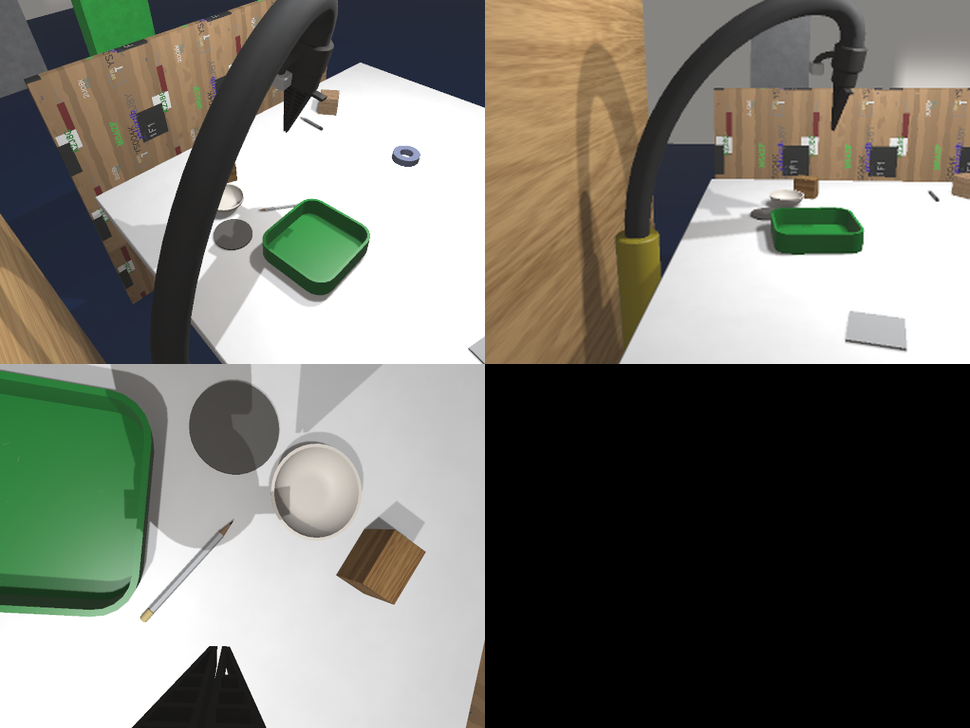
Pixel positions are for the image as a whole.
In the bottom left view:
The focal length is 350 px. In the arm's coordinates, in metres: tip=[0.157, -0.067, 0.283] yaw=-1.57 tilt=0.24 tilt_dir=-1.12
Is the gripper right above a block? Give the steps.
Block: at (381, 563)
Where the gripper would land: (191, 574)
Error right in the image ≈ 0.166 m
Error up in the image ≈ 0.014 m
Image right, in the arm's axes = (cos(yaw), sin(yaw)) = (cos(-1.57), sin(-1.57)) = (0.001, -1.000)
Image up, in the arm's axes = (-sin(yaw), cos(yaw)) = (1.000, 0.001)
Move = error right * image right + error up * image up = 0.166 * (0.001, -1.000) + 0.014 * (1.000, 0.001) = (0.014, -0.166) m
New position = tip + move = (0.157, -0.067) + (0.014, -0.166) = (0.171, -0.233) m
Length of the move = sqrt(0.014^2 + (-0.166)^2) = 0.167 m
Lined up (within 0.02 m)? 0.167 >= 0.02, so no
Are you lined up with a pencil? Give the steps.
Pencil: at (184, 574)
Where the gripper would land: (191, 574)
Error right in the image ≈ -0.006 m
Error up in the image ≈ 0.001 m
Image right, in the arm's axes = (cos(yaw), sin(yaw)) = (cos(-1.57), sin(-1.57)) = (0.001, -1.000)
Image up, in the arm's axes = (-sin(yaw), cos(yaw)) = (1.000, 0.001)
Move = error right * image right + error up * image up = -0.006 * (0.001, -1.000) + 0.001 * (1.000, 0.001) = (0.001, 0.006) m
New position = tip + move = (0.157, -0.067) + (0.001, 0.006) = (0.158, -0.061) m
Length of the move = sqrt(0.001^2 + 0.006^2) = 0.006 m
Lined up (within 0.02 m)? 0.006 < 0.02, so yes
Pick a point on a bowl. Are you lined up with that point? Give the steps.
Bowl: at (316, 492)
Where the gripper would land: (191, 574)
Error right in the image ≈ 0.123 m
Error up in the image ≈ 0.080 m
Image right, in the arm's axes = (cos(yaw), sin(yaw)) = (cos(-1.57), sin(-1.57)) = (0.001, -1.000)
Image up, in the arm's axes = (-sin(yaw), cos(yaw)) = (1.000, 0.001)
Move = error right * image right + error up * image up = 0.123 * (0.001, -1.000) + 0.080 * (1.000, 0.001) = (0.080, -0.123) m
New position = tip + move = (0.157, -0.067) + (0.080, -0.123) = (0.237, -0.190) m
Length of the move = sqrt(0.080^2 + (-0.123)^2) = 0.147 m
Lined up (within 0.02 m)? 0.147 >= 0.02, so no
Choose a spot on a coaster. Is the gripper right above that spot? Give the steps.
Coaster: at (233, 427)
Where the gripper would land: (191, 574)
Error right in the image ≈ 0.040 m
Error up in the image ≈ 0.137 m
Image right, in the arm's axes = (cos(yaw), sin(yaw)) = (cos(-1.57), sin(-1.57)) = (0.001, -1.000)
Image up, in the arm's axes = (-sin(yaw), cos(yaw)) = (1.000, 0.001)
Move = error right * image right + error up * image up = 0.040 * (0.001, -1.000) + 0.137 * (1.000, 0.001) = (0.137, -0.040) m
New position = tip + move = (0.157, -0.067) + (0.137, -0.040) = (0.294, -0.107) m
Length of the move = sqrt(0.137^2 + (-0.040)^2) = 0.143 m
Lined up (within 0.02 m)? 0.143 >= 0.02, so no
